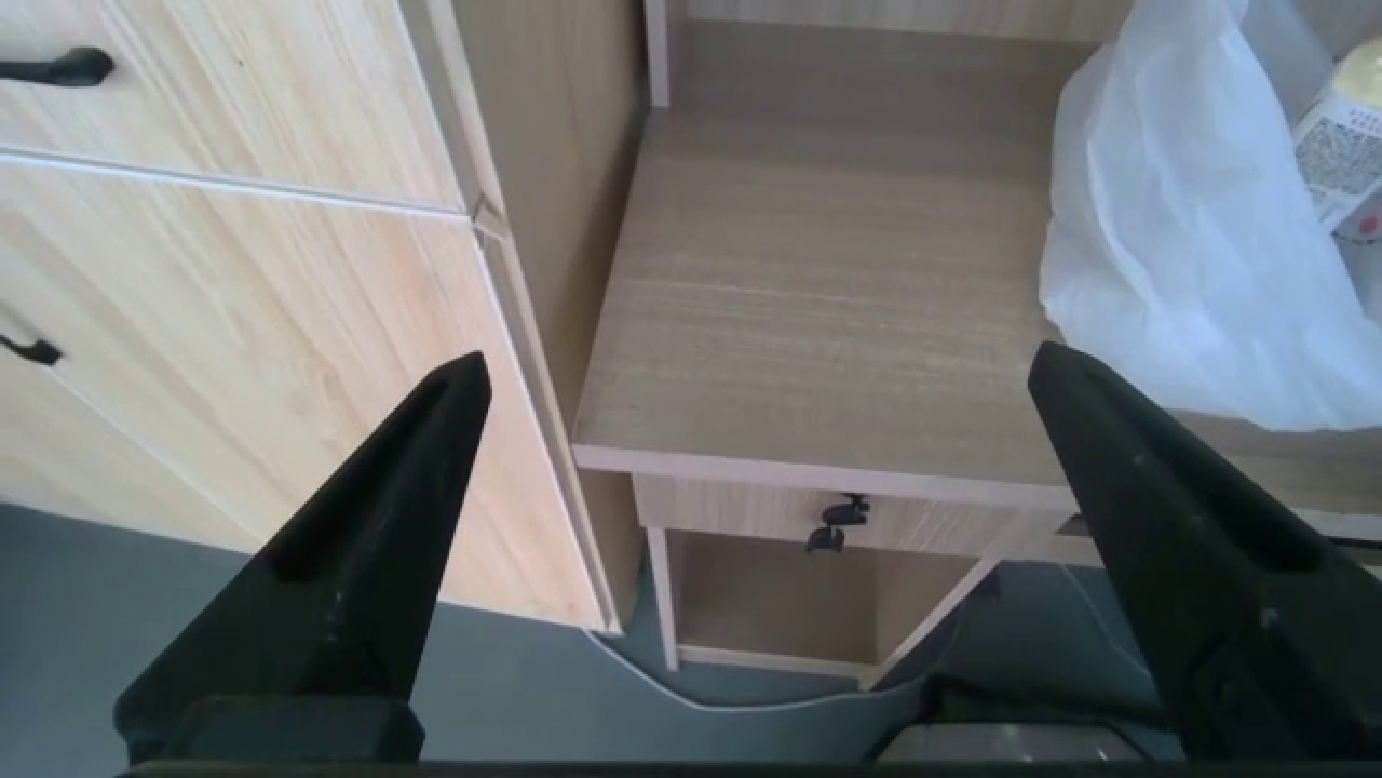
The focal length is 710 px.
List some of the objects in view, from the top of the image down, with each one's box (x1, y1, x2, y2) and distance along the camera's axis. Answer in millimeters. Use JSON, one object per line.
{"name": "white plastic bag", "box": [1041, 0, 1382, 430], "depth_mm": 395}
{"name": "light wooden cabinet", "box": [0, 0, 641, 631], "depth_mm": 406}
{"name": "light wooden cabinet", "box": [574, 0, 1382, 687], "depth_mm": 462}

